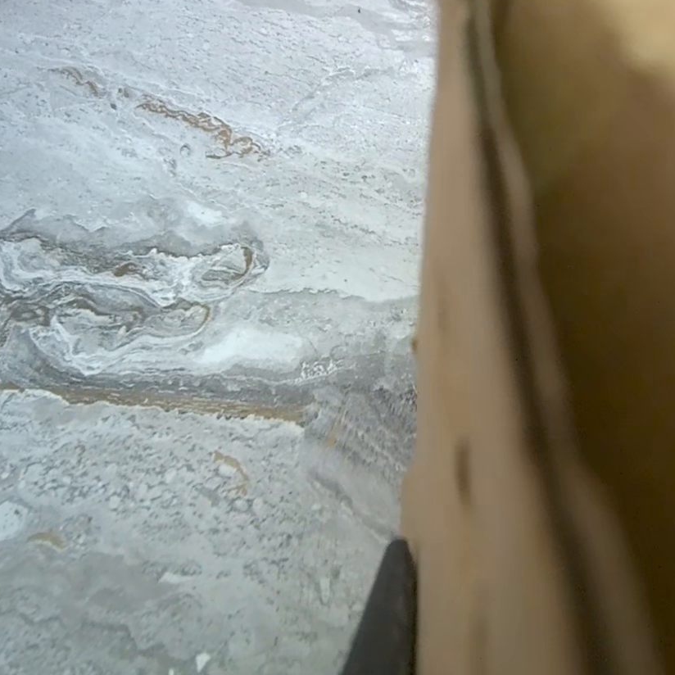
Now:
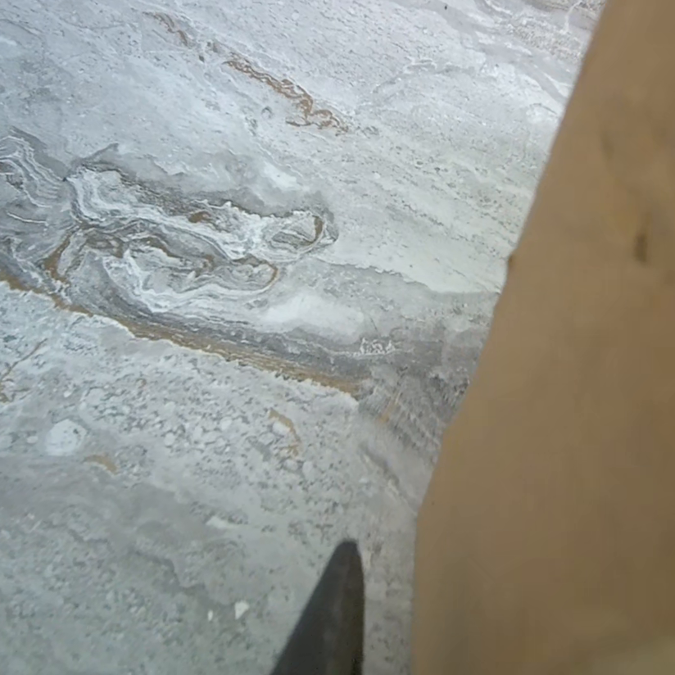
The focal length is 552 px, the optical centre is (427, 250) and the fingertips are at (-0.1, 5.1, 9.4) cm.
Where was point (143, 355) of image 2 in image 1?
[80, 421]
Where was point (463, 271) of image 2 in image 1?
[399, 276]
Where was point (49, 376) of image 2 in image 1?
out of view
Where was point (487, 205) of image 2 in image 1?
[418, 204]
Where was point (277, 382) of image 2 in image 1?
[219, 424]
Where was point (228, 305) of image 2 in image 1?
[162, 355]
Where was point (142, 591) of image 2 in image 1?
[99, 661]
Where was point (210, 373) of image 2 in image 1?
[150, 426]
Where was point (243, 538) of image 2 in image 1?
[198, 589]
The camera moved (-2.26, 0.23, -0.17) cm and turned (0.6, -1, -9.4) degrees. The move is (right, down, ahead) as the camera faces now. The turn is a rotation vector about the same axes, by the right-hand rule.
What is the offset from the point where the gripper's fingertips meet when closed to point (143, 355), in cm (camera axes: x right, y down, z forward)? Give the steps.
Same point in image 1: (80, 421)
Lens distortion: small
Without the rotation = (80, 421) rotated by (-0.6, 1, 9.4) degrees = (69, 368)
Parallax in x = 69 - 143 = -74 px
Pixels from centre = 69 - 427 = -358 px
Depth = (focal length · move right - pixels from centre · move ahead) / parallax = (552 · (-2.26) - (-358) · (-0.17)) / (-74) = (-1247.52 - 60.86) / (-74) = -1308.38 / (-74) = 17.7 cm
Right of the camera ≈ -9.1 cm
Down from the camera ≈ 3.1 cm
Offset = (right, down, depth) - fingertips = (-9.1, 3.1, 17.7) - (-0.1, 5.1, 9.4) = (-9.0, -2.0, 8.3) cm
Is that point where the fingertips would close? no
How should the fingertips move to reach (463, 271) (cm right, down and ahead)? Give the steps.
Same point in image 1: (399, 276)
Lens distortion: small
Without the rotation = (399, 276) rotated by (-0.6, 1, 9.4) degrees = (404, 278)
Parallax in x = 404 - 463 = -59 px
Pixels from centre = 404 - 427 = -23 px
Depth = (focal length · move right - pixels from centre · move ahead) / parallax = (552 · (-2.26) - (-23) · (-0.17)) / (-59) = (-1247.52 - 3.91) / (-59) = -1251.43 / (-59) = 21.2 cm
Right of the camera = (x - centre x) · depth / focal length = (463 - 427) · 21.2 / 552 = 1.4 cm
Down from the camera = (y - centre y) · depth / focal length = (271 - 250) · 21.2 / 552 = 0.8 cm
Offset = (right, down, depth) - fingertips = (1.4, 0.8, 21.2) - (-0.1, 5.1, 9.4) = (1.5, -4.3, 11.8) cm
Is that point where the fingertips would close? no
